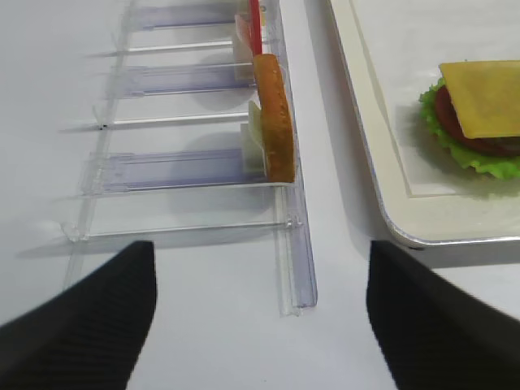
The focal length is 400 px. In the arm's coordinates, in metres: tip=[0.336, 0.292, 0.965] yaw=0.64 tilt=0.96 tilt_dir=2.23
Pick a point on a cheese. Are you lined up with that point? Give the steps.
Cheese: pixel (484, 108)
Where the gripper would land, going straight down: (267, 361)
Gap right in the picture ≈ 0.168 m
Gap up in the picture ≈ 0.169 m
Picture right, in the arm's axes = (cos(yaw), sin(yaw)) = (cos(0.64), sin(0.64)) = (0.802, 0.597)
Picture up, in the arm's axes = (-sin(yaw), cos(yaw)) = (-0.597, 0.802)
Move = gap right × picture right + gap up × picture up = 0.168 × (0.802, 0.597) + 0.169 × (-0.597, 0.802) = (0.034, 0.236) m
Target = tip + move = (0.336, 0.292) + (0.034, 0.236) = (0.370, 0.528) m
Length of the move = √(0.034² + 0.236²) = 0.238 m
Lined up (within 0.02 m)? 0.238 ≥ 0.02, so no
